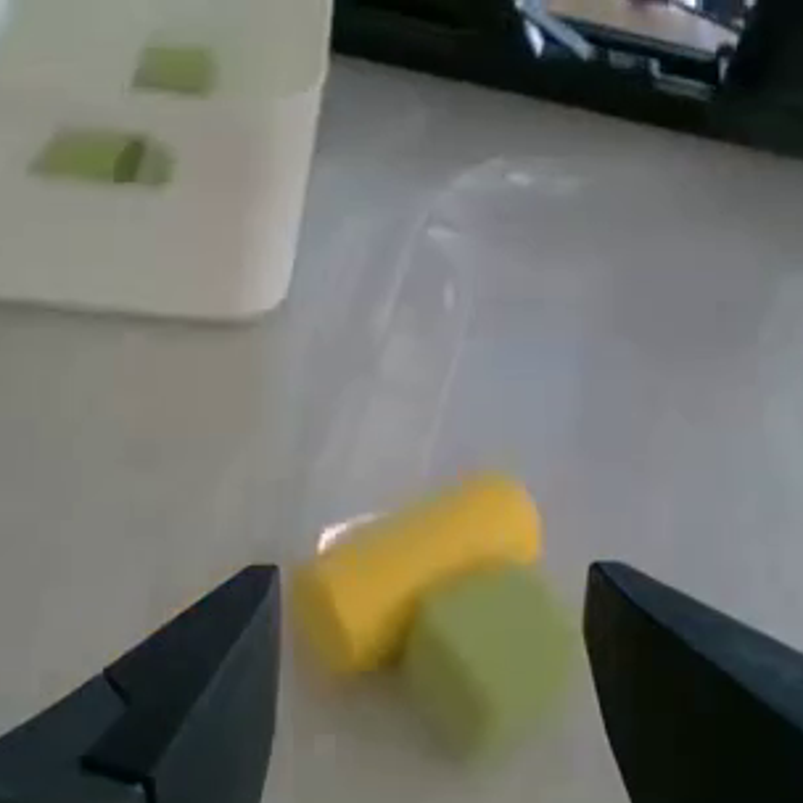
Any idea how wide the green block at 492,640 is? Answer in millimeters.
41 mm
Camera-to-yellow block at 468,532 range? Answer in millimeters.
208 mm
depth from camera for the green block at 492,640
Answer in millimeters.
188 mm
